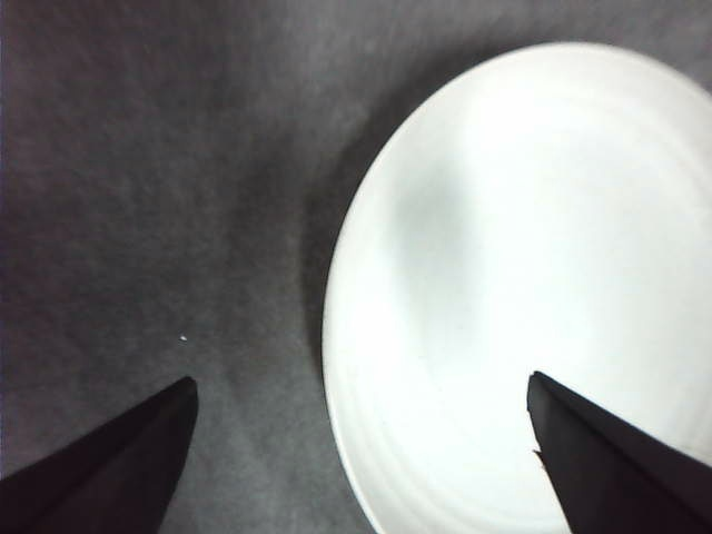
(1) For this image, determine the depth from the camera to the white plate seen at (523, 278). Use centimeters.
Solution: I'd say 19.5cm.
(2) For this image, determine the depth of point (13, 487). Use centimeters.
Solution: I'd say 7.7cm.
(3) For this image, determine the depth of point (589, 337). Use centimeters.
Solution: I'd say 20.1cm.
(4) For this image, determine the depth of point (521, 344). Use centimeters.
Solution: I'd say 19.3cm.
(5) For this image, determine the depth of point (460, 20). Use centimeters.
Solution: I'd say 19.3cm.
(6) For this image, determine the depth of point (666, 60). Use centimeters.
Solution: I'd say 22.1cm.
